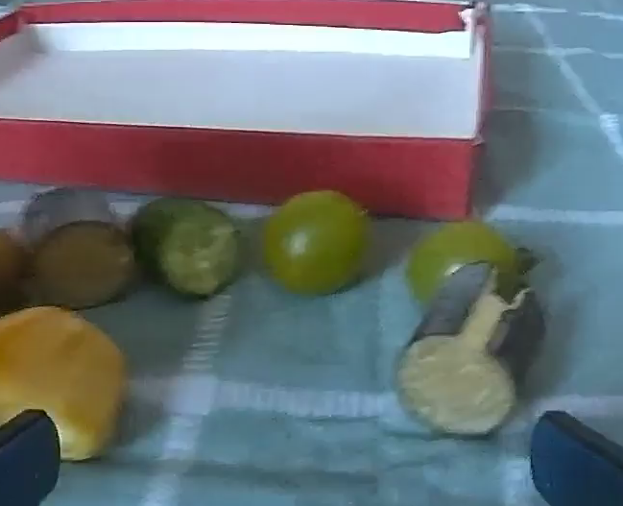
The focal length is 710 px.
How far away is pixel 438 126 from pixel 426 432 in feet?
0.62

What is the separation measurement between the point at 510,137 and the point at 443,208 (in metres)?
0.09

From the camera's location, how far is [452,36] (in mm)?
413

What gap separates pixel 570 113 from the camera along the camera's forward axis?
1.212ft

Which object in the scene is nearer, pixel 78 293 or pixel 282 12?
pixel 78 293

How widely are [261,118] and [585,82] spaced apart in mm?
202

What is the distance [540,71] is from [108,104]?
0.26 m

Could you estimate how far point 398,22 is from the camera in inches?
16.40

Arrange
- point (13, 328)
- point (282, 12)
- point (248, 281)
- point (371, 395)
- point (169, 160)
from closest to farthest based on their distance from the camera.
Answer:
point (13, 328), point (371, 395), point (248, 281), point (169, 160), point (282, 12)

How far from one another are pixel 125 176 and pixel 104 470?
0.484 ft

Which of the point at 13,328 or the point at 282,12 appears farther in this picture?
the point at 282,12

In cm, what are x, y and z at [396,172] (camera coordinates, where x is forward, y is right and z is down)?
(26.4, 3.2, -3.0)

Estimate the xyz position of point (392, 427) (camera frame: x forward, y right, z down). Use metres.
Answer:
(0.192, 0.022, 0.048)

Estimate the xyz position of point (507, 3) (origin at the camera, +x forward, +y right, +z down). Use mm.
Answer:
(556, 163, -206)

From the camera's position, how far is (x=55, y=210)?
0.23 metres

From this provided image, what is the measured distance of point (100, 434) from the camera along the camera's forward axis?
17.7 cm

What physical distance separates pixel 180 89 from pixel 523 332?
268 mm

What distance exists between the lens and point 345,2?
1.379ft

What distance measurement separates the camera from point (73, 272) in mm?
228

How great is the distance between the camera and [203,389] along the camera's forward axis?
205 millimetres

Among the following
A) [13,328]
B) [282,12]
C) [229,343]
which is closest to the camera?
[13,328]

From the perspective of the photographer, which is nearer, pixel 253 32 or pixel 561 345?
pixel 561 345

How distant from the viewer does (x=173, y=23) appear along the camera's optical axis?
17.48 inches
